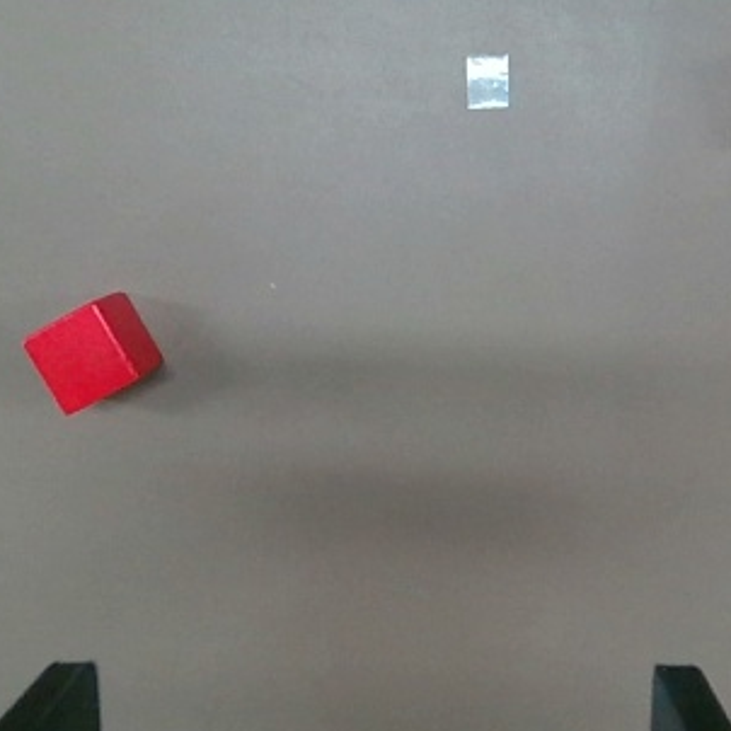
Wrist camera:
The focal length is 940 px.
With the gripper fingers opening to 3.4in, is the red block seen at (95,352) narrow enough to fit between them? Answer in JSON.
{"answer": true}
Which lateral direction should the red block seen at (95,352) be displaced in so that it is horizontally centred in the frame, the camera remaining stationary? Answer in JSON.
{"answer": "right"}
